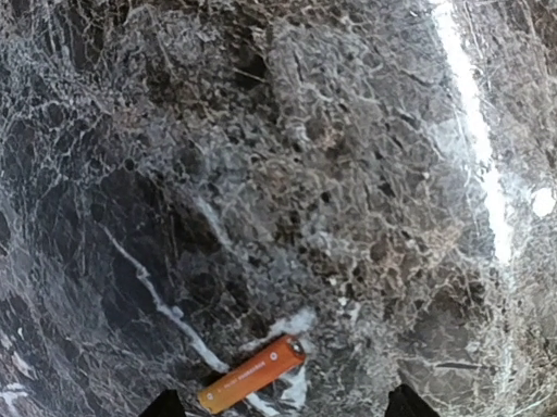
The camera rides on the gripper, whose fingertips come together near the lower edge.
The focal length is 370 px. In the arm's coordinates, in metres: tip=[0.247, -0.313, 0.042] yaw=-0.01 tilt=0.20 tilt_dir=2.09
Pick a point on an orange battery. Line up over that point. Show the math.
Orange battery: at (285, 354)
Where the gripper would land: (293, 360)
Error right in the image ~ -0.002 m
Error up in the image ~ 0.002 m
Image right, in the arm's axes = (cos(yaw), sin(yaw)) = (cos(-0.01), sin(-0.01)) = (1.000, -0.010)
Image up, in the arm's axes = (-sin(yaw), cos(yaw)) = (0.010, 1.000)
Move = error right * image right + error up * image up = -0.002 * (1.000, -0.010) + 0.002 * (0.010, 1.000) = (-0.002, 0.002) m
New position = tip + move = (0.247, -0.313) + (-0.002, 0.002) = (0.245, -0.311) m
Distance to move = sqrt((-0.002)**2 + 0.002**2) = 0.003 m
Lined up before the move (within 0.02 m)? 0.003 < 0.02, so yes
